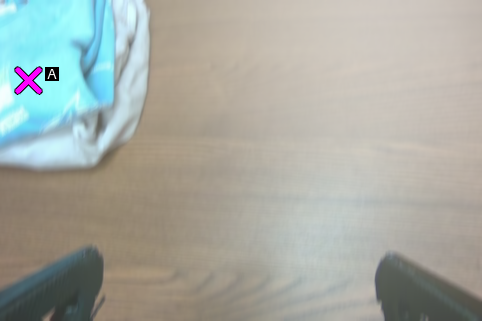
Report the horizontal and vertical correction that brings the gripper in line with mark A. Left by 227 millimetres, up by 15 millimetres
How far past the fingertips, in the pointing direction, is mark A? 240 millimetres
